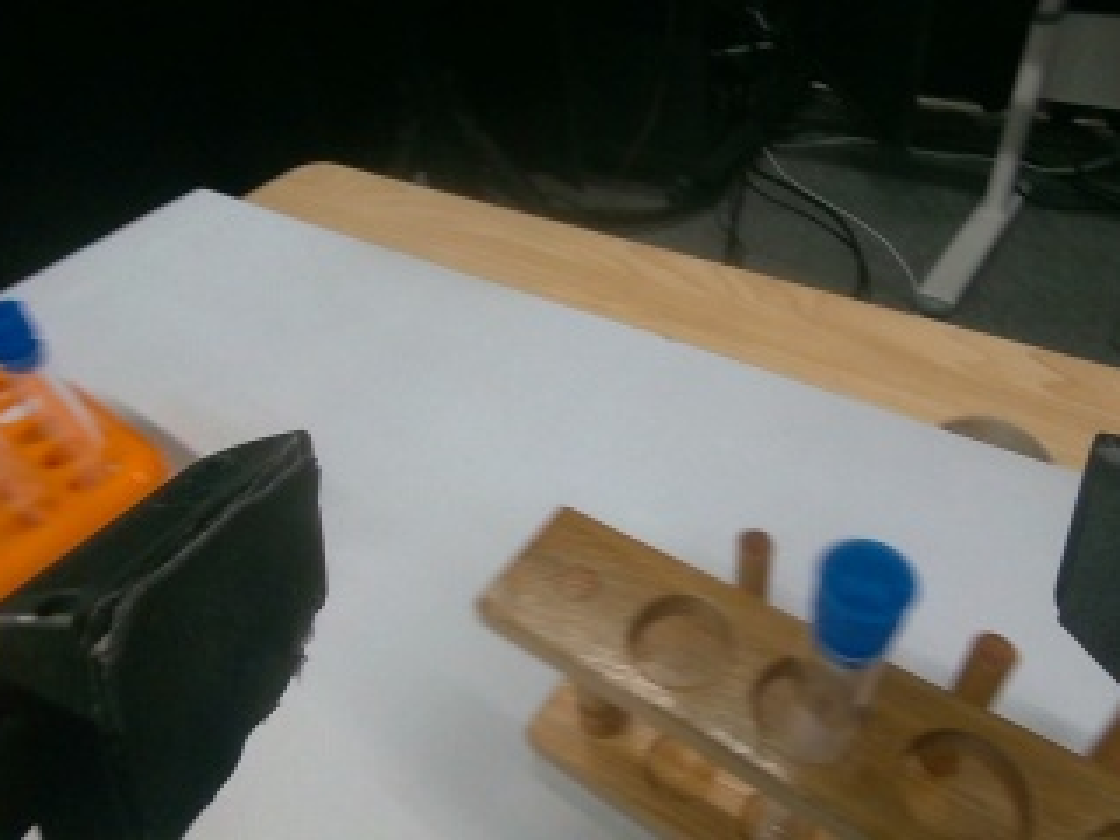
the blue cap at column 866, row 582 - width (cm): 1.4
true length of the blue cap at column 866, row 582 (cm): 2.1
depth order the blue cap at column 866, row 582 vs the wooden stand at column 677, row 652 - farther: wooden stand
